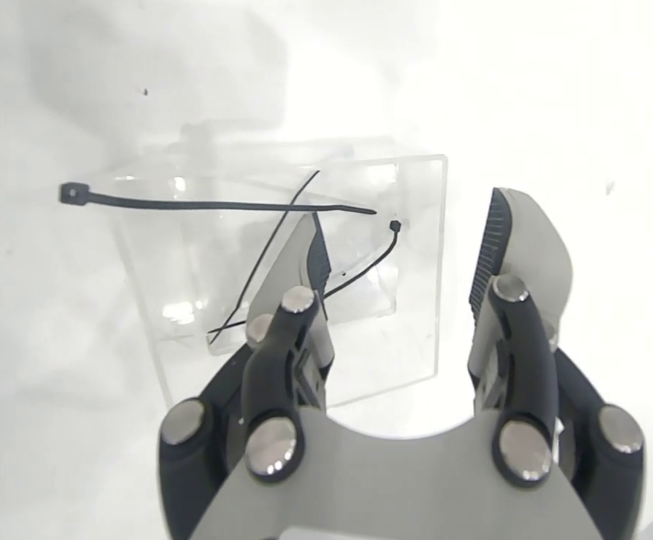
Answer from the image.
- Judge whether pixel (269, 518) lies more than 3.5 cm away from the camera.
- Yes
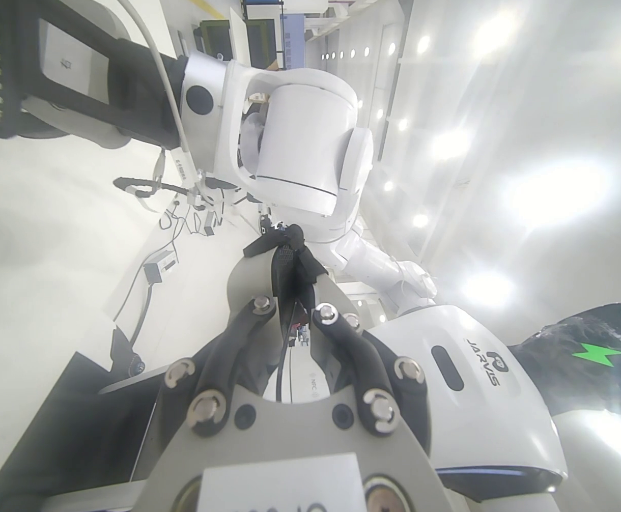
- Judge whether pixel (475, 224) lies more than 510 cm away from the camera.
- No
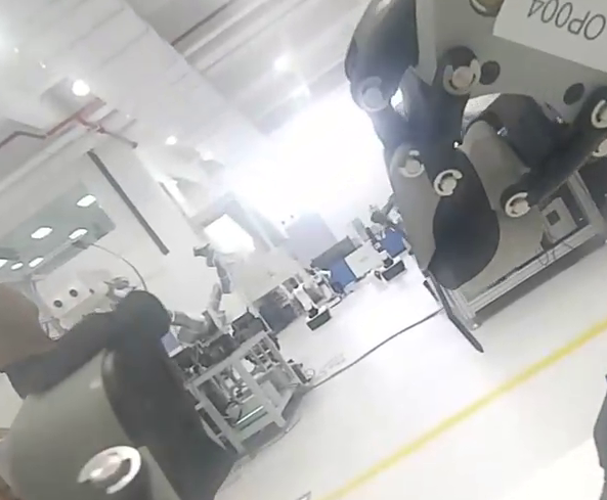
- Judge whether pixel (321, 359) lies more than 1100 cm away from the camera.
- No
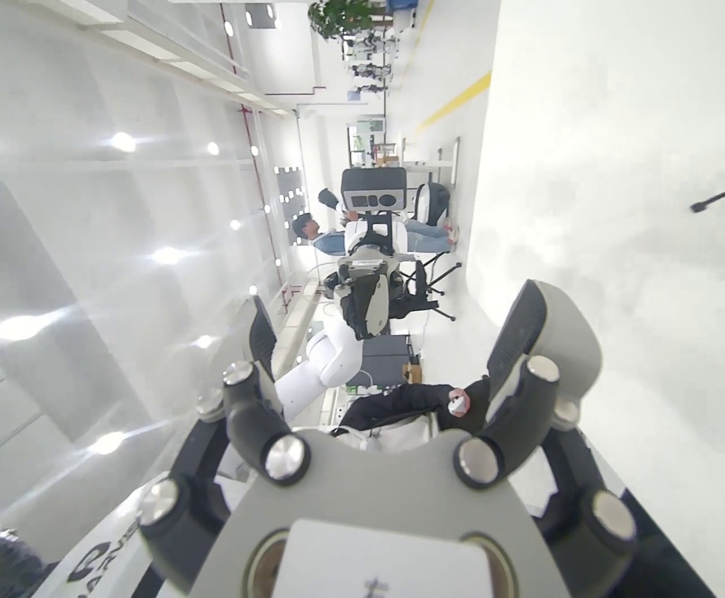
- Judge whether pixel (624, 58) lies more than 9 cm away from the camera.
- Yes
